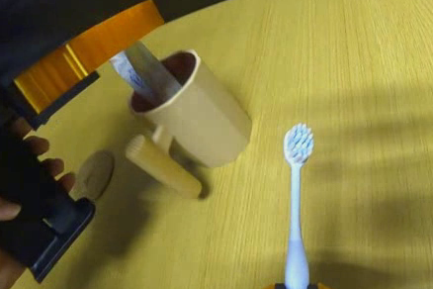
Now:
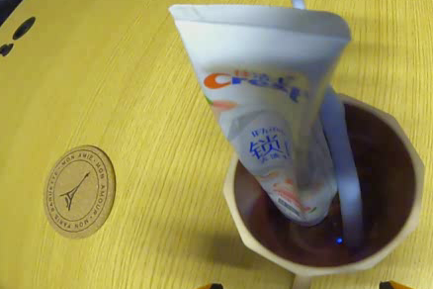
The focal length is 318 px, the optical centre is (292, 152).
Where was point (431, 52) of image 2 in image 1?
[291, 33]
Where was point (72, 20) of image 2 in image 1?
[91, 86]
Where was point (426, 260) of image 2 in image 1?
hidden
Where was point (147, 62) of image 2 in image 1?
hidden
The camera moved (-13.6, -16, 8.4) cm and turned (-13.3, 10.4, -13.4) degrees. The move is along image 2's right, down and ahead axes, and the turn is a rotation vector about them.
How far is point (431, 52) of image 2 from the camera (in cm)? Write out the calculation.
Same point in image 1: (291, 33)
Lens distortion: too large to triangulate
Depth: about 24.5 cm
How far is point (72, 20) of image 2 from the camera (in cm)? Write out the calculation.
Same point in image 1: (91, 86)
Lens distortion: too large to triangulate
Depth: about 32.6 cm
